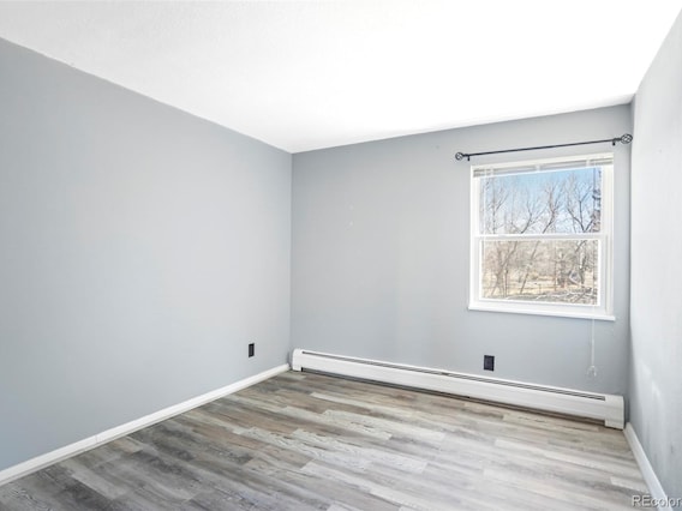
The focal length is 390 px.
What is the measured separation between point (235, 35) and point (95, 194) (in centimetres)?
133

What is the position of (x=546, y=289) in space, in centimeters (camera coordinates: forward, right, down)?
(320, 165, 28)

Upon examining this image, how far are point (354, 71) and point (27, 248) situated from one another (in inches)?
83.6

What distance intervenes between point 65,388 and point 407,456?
2069mm

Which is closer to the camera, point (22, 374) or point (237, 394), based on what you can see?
point (22, 374)

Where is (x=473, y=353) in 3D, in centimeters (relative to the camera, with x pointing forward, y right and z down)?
(335, 112, 83)

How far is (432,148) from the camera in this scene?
3513 millimetres

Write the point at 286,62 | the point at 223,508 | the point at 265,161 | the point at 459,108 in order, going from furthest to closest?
the point at 265,161
the point at 459,108
the point at 286,62
the point at 223,508

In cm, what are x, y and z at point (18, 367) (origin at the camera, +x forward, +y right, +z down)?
(202, -174, 60)

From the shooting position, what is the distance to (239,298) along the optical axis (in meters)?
3.53

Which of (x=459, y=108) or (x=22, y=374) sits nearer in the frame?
(x=22, y=374)

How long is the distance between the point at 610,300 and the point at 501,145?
1.44 m

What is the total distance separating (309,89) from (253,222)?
4.90 ft

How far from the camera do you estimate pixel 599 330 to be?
2.93 m

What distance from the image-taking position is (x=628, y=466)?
2.27 metres

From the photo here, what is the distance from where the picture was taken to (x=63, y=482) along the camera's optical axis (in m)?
1.97

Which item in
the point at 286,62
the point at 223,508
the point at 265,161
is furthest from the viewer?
the point at 265,161

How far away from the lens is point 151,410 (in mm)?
2744

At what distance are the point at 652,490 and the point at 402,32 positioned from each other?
260 cm

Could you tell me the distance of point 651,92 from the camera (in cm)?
229

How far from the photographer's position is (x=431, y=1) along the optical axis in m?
1.71

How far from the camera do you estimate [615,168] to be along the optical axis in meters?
2.88

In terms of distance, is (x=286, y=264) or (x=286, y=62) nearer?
(x=286, y=62)
